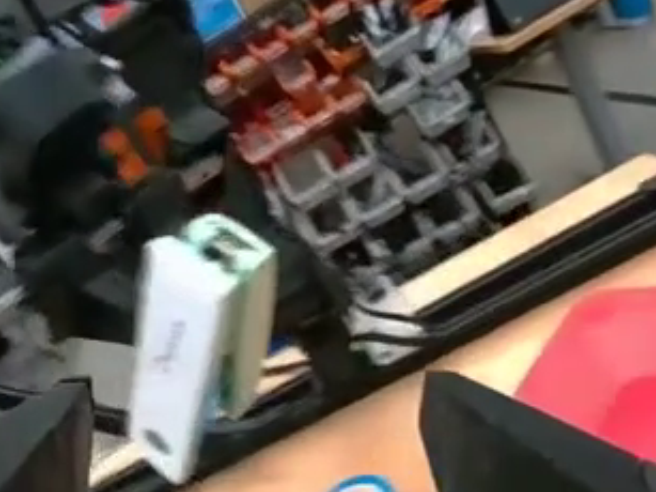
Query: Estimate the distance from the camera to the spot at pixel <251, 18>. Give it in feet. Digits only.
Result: 7.2
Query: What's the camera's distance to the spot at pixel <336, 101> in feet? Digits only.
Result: 7.5
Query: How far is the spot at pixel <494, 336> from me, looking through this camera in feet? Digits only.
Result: 2.2
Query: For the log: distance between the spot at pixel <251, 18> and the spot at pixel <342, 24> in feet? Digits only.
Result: 0.9
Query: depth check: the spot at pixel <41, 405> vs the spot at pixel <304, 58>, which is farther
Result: spot at pixel <304, 58>
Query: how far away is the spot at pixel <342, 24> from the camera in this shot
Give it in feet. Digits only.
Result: 7.3
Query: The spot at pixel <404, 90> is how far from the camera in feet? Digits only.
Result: 7.3
